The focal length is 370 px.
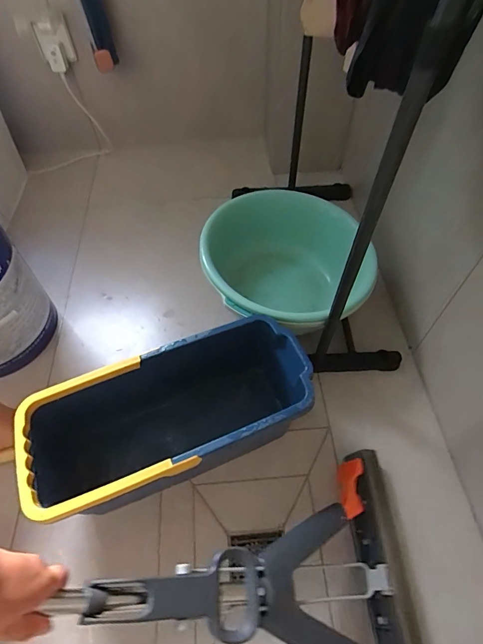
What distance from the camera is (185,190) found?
4.797 ft

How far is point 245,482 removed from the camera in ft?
2.360

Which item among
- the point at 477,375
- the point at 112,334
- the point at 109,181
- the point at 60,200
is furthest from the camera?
the point at 109,181

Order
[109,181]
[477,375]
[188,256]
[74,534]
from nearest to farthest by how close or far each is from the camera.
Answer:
[74,534], [477,375], [188,256], [109,181]

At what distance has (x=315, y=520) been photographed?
0.574 meters

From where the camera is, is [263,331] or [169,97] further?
[169,97]

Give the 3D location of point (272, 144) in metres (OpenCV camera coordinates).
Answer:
(0.099, -0.565, 1.177)

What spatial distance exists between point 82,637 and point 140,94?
140.8 centimetres

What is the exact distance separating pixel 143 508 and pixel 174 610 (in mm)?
323

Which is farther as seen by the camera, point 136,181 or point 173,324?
point 136,181

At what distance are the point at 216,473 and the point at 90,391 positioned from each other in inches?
11.51

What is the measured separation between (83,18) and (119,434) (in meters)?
1.041

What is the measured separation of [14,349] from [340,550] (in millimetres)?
779

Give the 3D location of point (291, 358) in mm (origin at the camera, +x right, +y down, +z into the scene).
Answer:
(91, 67, 682)

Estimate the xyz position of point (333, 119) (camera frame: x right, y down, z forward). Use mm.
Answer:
(242, -533, 973)

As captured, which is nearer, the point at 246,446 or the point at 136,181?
the point at 246,446

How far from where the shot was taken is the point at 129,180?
1485 millimetres

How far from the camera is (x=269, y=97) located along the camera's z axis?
1.048m

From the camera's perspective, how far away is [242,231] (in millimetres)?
905

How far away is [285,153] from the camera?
1174 millimetres

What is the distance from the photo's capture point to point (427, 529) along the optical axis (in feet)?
2.286

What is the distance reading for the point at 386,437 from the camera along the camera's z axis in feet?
2.547

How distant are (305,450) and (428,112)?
673 mm
